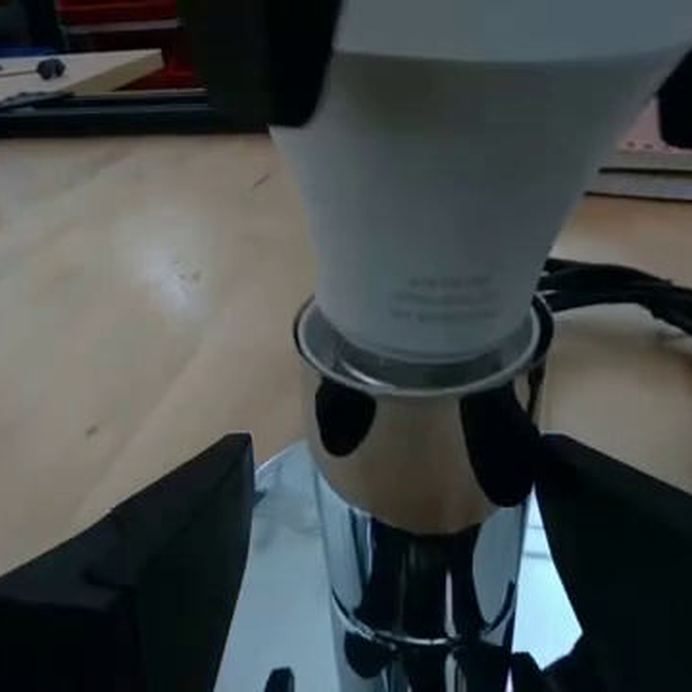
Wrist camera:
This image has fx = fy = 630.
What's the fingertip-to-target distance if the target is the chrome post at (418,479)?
approx. 0.025 m
